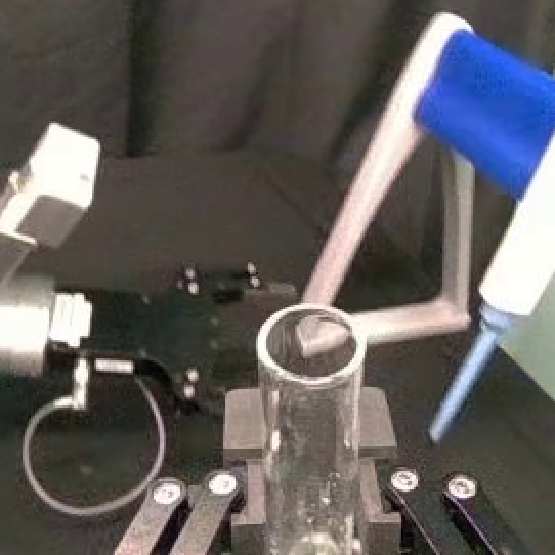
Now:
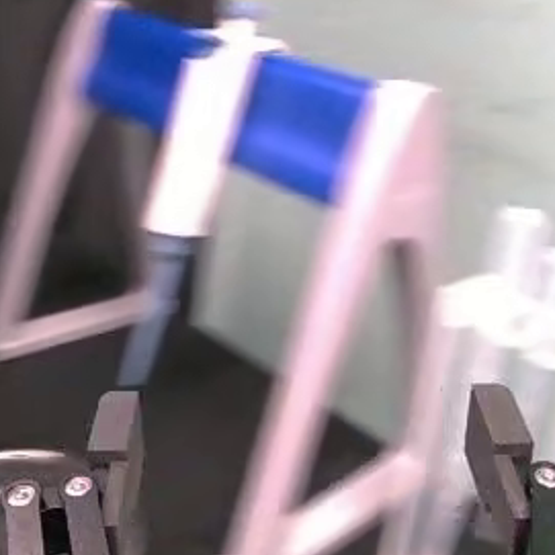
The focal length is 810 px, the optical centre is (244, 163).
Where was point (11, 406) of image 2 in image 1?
hidden
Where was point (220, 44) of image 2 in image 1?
out of view
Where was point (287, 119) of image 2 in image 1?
out of view
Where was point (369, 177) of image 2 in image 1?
out of view
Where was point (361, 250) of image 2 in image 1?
out of view
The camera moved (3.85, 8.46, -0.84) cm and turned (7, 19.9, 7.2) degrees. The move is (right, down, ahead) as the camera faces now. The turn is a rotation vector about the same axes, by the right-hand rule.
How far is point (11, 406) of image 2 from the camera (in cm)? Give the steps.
Same point in image 1: hidden, so can't triangulate
Estimated depth ≈ 56.4 cm
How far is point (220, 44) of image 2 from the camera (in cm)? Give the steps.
Same point in image 1: out of view, so can't triangulate
Estimated depth ≈ 44.9 cm
